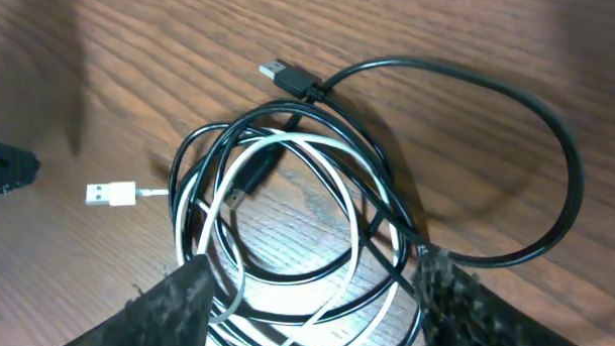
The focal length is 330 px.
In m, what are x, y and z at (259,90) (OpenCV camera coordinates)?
(-0.030, -0.051, 0.201)

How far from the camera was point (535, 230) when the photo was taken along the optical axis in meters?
0.155

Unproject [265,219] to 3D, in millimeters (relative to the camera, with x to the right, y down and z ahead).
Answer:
(-25, 27, 195)

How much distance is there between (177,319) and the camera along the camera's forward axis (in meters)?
0.067

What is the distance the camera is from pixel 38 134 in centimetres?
25.3

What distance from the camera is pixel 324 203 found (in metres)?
0.185

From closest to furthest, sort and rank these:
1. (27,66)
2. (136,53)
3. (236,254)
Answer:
(236,254)
(136,53)
(27,66)

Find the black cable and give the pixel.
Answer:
(462, 75)

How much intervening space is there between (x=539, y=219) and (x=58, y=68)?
0.336 metres

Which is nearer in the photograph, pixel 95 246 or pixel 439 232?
pixel 439 232

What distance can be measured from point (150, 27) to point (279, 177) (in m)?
0.144

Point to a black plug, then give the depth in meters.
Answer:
[281,75], 0.184 meters

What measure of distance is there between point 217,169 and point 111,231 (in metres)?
0.100

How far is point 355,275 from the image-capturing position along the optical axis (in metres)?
0.178

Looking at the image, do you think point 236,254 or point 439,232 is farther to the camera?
point 236,254

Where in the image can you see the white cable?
(346, 199)

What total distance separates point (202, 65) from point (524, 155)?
0.634 feet

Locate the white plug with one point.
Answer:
(111, 195)

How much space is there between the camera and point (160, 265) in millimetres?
214

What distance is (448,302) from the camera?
0.077 m

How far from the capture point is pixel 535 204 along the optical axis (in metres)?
0.156
